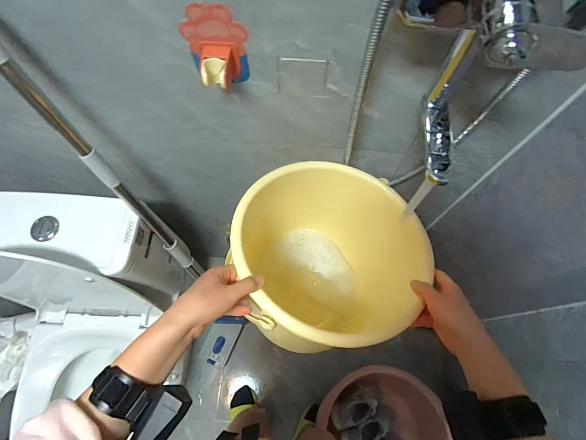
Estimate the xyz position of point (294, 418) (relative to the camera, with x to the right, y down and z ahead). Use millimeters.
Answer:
(7, 766, 1243)

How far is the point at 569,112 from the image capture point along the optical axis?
1.502 feet

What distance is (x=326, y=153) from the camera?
2.126 ft

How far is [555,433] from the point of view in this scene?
77.6cm

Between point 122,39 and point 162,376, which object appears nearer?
point 162,376

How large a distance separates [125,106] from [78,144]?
103 millimetres

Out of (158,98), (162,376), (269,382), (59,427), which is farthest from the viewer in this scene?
(269,382)

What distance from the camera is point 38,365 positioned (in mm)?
892

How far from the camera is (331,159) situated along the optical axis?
25.72 inches

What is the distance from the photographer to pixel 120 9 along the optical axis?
0.40 meters

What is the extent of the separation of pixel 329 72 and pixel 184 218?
2.311ft

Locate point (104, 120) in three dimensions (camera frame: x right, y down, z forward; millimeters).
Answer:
(-358, -190, 610)

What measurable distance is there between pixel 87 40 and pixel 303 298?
1.931 ft

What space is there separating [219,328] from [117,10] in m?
1.19

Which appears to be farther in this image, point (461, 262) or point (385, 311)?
point (461, 262)

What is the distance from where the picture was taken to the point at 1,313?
107.5 centimetres

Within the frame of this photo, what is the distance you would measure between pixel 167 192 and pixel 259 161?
1.014ft

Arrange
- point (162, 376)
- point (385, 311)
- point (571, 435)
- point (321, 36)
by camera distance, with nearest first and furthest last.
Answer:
point (162, 376) < point (321, 36) < point (385, 311) < point (571, 435)

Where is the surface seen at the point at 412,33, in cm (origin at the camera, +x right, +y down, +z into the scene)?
(14.2, -22.1, 38.1)

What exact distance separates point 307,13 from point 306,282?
0.51 metres

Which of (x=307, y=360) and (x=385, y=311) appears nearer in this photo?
(x=385, y=311)

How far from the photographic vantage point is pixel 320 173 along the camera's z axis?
0.57 meters

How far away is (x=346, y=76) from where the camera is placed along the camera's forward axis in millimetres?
456
